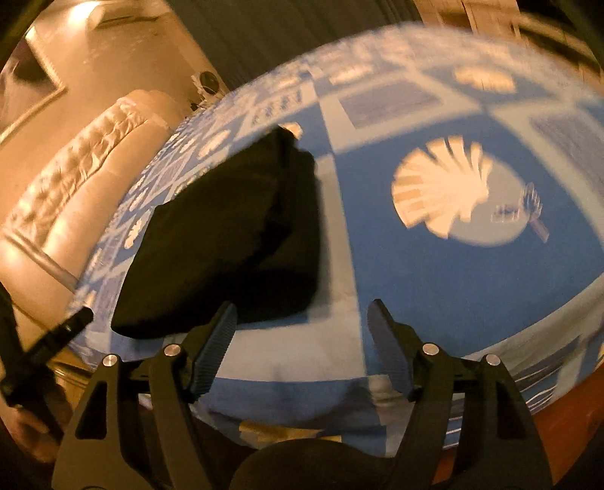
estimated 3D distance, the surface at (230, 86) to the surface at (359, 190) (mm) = 3080
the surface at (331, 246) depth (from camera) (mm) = 196
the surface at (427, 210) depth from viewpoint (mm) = 170
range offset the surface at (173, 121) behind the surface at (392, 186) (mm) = 1209
